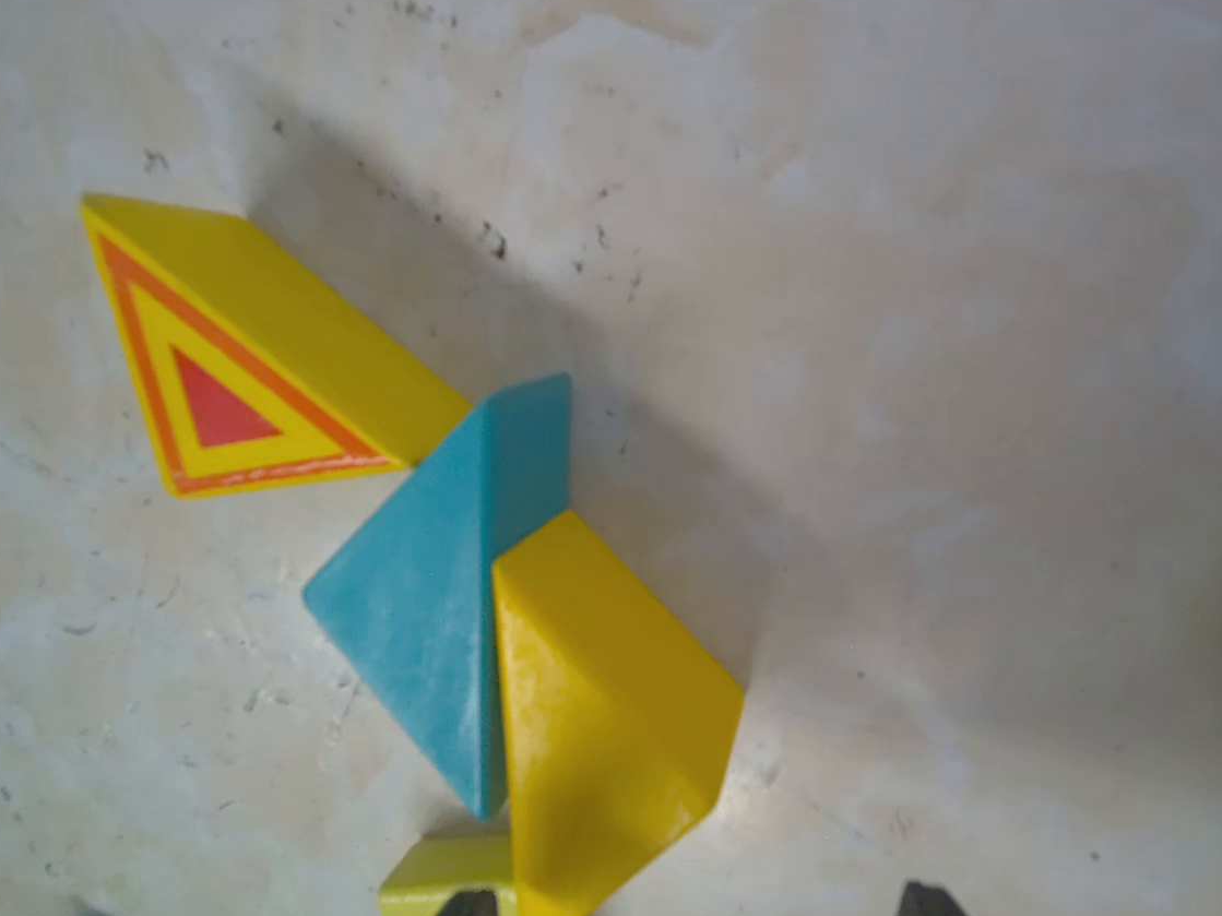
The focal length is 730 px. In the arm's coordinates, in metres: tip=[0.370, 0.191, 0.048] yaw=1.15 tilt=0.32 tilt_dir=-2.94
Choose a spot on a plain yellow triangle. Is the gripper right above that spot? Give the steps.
Plain yellow triangle: pixel (612, 724)
Going straight down, the gripper lands at: (745, 760)
Offset right in the image ≈ -0.014 m
Offset up in the image ≈ 0.021 m
Image right, in the arm's axes = (cos(yaw), sin(yaw)) = (cos(1.15), sin(1.15)) = (0.408, 0.913)
Image up, in the arm's axes = (-sin(yaw), cos(yaw)) = (-0.913, 0.408)
Move = offset right × image right + offset up × image up = -0.014 × (0.408, 0.913) + 0.021 × (-0.913, 0.408) = (-0.025, -0.004) m
Goal = tip + move = (0.370, 0.191) + (-0.025, -0.004) = (0.345, 0.187) m
Distance to move = √((-0.025)² + (-0.004)²) = 0.025 m
Lined up (within 0.02 m)? 0.025 ≥ 0.02, so no
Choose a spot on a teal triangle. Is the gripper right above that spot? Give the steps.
Teal triangle: pixel (416, 608)
Going straight down, the gripper lands at: (745, 760)
Offset right in the image ≈ -0.042 m
Offset up in the image ≈ 0.034 m
Image right, in the arm's axes = (cos(yaw), sin(yaw)) = (cos(1.15), sin(1.15)) = (0.408, 0.913)
Image up, in the arm's axes = (-sin(yaw), cos(yaw)) = (-0.913, 0.408)
Move = offset right × image right + offset up × image up = -0.042 × (0.408, 0.913) + 0.034 × (-0.913, 0.408) = (-0.048, -0.024) m
Goal = tip + move = (0.370, 0.191) + (-0.048, -0.024) = (0.322, 0.167) m
Distance to move = √((-0.048)² + (-0.024)²) = 0.054 m
Lined up (within 0.02 m)? 0.054 ≥ 0.02, so no
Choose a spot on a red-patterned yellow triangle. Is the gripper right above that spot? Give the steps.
Red-patterned yellow triangle: pixel (235, 373)
Going straight down, the gripper lands at: (745, 760)
Offset right in the image ≈ -0.069 m
Offset up in the image ≈ 0.063 m
Image right, in the arm's axes = (cos(yaw), sin(yaw)) = (cos(1.15), sin(1.15)) = (0.408, 0.913)
Image up, in the arm's axes = (-sin(yaw), cos(yaw)) = (-0.913, 0.408)
Move = offset right × image right + offset up × image up = -0.069 × (0.408, 0.913) + 0.063 × (-0.913, 0.408) = (-0.086, -0.037) m
Goal = tip + move = (0.370, 0.191) + (-0.086, -0.037) = (0.284, 0.154) m
Distance to move = √((-0.086)² + (-0.037)²) = 0.094 m
Lined up (within 0.02 m)? 0.094 ≥ 0.02, so no
